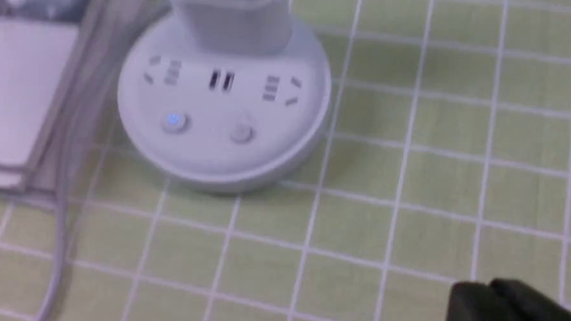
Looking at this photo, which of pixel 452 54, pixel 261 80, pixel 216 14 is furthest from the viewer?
pixel 452 54

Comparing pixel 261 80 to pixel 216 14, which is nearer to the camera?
pixel 216 14

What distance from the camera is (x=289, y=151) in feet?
1.123

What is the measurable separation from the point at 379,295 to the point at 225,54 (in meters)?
0.174

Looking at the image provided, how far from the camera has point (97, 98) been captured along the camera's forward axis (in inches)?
15.52

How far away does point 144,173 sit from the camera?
1.225ft

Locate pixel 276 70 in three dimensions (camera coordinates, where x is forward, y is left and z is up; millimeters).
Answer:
(358, 6, 56)

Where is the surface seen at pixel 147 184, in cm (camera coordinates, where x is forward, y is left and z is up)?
(37.0, 8.8, -1.6)

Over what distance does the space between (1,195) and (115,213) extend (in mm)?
78

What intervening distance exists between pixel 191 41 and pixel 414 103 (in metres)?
0.148

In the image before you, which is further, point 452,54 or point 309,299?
point 452,54

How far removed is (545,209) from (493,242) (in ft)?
0.122

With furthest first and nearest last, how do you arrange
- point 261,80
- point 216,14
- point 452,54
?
point 452,54
point 261,80
point 216,14

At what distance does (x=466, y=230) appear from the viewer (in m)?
0.343

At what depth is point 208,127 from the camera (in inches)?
13.68

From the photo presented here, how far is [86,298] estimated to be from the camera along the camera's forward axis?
0.347 meters

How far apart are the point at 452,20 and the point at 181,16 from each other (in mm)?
181

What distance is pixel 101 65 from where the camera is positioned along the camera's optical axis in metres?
0.401

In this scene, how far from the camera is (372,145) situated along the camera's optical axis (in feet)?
1.205

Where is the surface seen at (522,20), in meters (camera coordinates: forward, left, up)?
(0.390, -0.156, 0.092)

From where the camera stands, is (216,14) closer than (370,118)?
Yes

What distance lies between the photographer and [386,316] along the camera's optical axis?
0.330m

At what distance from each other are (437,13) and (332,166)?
0.131 m
